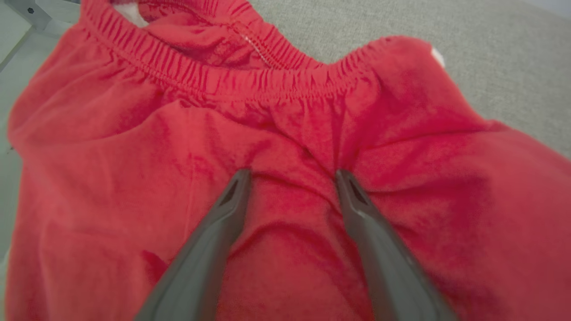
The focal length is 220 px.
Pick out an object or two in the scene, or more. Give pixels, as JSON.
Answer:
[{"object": "garment", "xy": [134, 156]}]

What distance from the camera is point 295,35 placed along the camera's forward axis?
0.136m

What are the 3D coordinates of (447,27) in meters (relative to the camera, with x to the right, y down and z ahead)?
(0.108, -0.084, 0.137)

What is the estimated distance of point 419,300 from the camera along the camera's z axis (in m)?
0.053

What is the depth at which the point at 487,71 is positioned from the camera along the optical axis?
120 millimetres

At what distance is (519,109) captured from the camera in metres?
0.109

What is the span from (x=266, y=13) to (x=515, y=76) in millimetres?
157

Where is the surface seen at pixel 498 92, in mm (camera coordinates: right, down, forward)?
(119, -34, 114)

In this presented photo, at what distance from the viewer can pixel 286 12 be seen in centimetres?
14.7

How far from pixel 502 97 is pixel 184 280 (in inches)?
6.68

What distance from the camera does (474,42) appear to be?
13.1 cm

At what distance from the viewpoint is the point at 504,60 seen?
125 mm

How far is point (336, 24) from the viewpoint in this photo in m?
0.139
